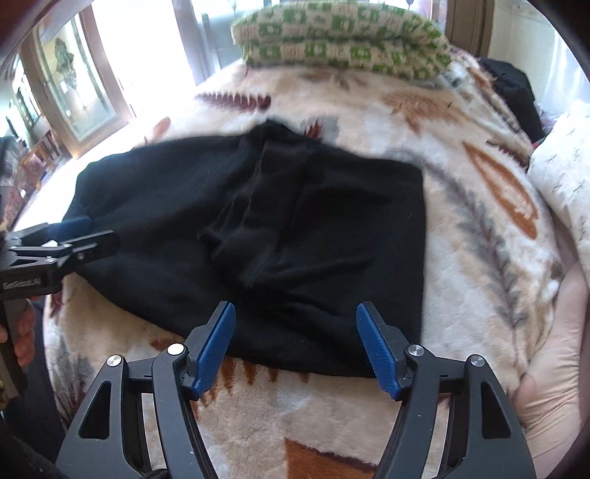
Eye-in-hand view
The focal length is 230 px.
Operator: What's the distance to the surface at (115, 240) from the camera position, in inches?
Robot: The surface at (115, 240) sits about 5.3 in away.
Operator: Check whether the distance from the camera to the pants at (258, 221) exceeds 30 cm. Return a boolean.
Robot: false
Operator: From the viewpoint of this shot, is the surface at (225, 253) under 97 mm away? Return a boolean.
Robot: false
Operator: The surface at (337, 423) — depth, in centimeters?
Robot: I'd say 10.5 cm.
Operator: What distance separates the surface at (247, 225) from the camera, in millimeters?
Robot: Roughly 153 mm.
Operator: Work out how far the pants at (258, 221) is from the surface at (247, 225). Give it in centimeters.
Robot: That's roughly 0.8 cm.
